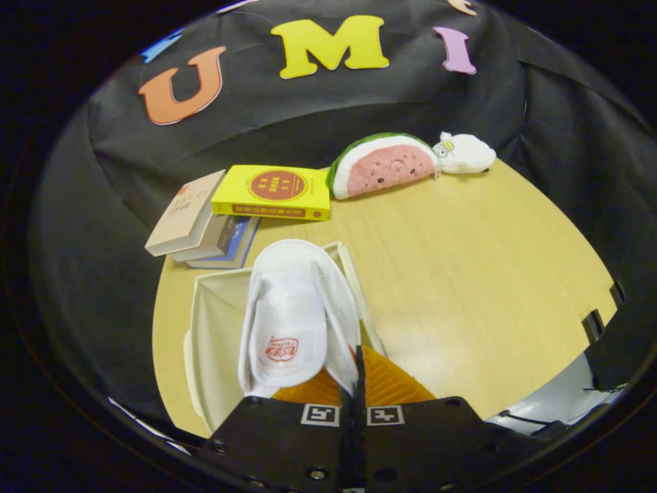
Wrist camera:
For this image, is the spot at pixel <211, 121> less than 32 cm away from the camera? No.
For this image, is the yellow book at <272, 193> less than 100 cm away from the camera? Yes.
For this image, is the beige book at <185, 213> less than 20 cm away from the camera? No.
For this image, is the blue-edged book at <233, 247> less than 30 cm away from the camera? No.
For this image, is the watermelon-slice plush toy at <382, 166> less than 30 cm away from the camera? No.
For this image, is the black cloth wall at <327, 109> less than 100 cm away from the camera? Yes.
